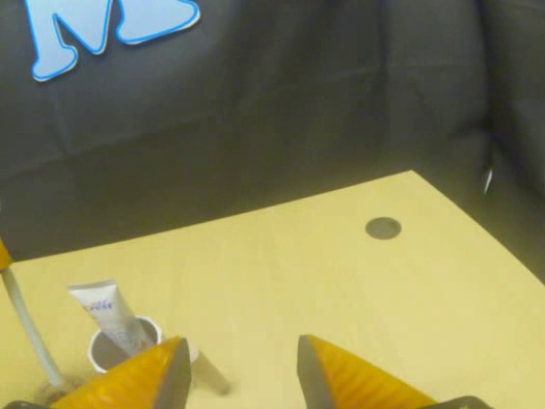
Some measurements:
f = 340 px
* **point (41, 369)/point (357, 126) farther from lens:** point (357, 126)
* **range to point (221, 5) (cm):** 47.7
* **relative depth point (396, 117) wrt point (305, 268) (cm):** 18.3
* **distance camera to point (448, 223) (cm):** 50.0
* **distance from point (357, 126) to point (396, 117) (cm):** 8.7
